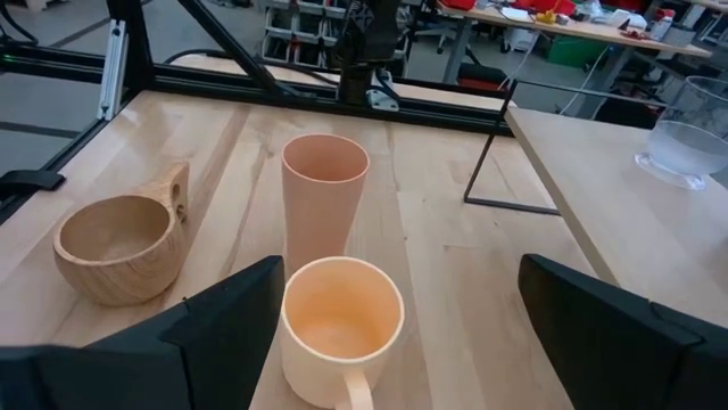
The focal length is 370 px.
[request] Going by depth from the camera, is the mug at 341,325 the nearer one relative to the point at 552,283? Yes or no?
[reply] No
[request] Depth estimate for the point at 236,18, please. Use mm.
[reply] Roughly 3508 millimetres from the viewpoint.
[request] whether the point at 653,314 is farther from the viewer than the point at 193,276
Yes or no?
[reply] No
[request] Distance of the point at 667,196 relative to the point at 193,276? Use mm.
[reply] It comes to 451 millimetres.
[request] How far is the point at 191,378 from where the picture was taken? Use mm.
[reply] The point at 191,378 sits about 61 millimetres away.
